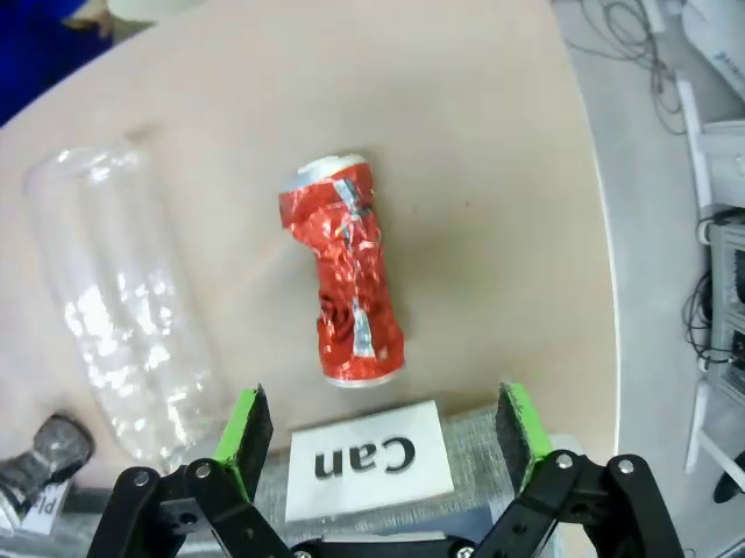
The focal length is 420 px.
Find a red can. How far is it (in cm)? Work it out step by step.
Location: (343, 285)
Endpoints: (319, 160), (363, 386)
Size in the image = √((363 − 319)² + (386 − 160)²) = 230 px
Actual size ≈ 12.7 cm
Depth = focal length × actual size ÷ size in the image = 420 × 12.7 ÷ 230 = 23.2 cm
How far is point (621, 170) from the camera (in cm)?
106.1
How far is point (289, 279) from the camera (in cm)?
27.3
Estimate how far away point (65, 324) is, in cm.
28.7
